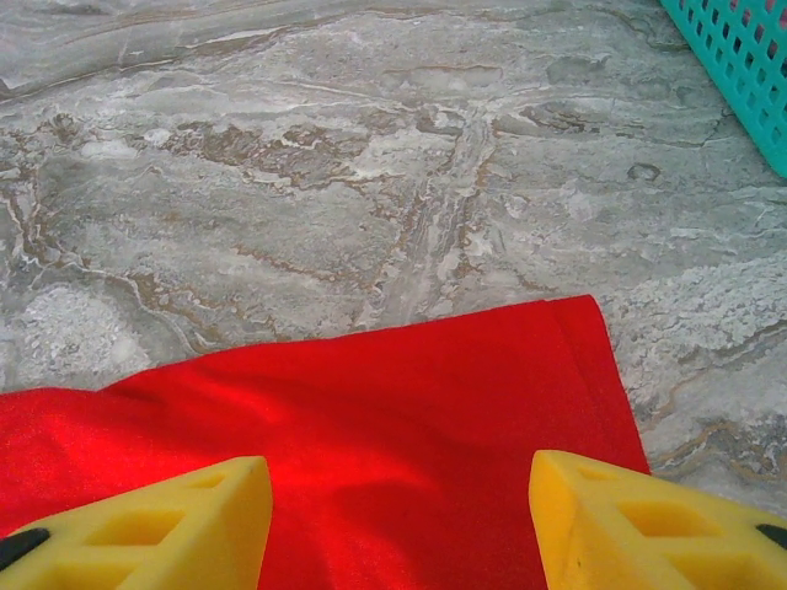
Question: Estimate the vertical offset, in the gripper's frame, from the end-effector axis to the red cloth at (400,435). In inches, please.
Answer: In the gripper's frame, the vertical correction needed to align with the red cloth at (400,435) is 2.1 inches down.

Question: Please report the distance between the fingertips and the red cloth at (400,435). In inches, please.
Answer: From the fingertips, the distance to the red cloth comes to 3.5 inches.

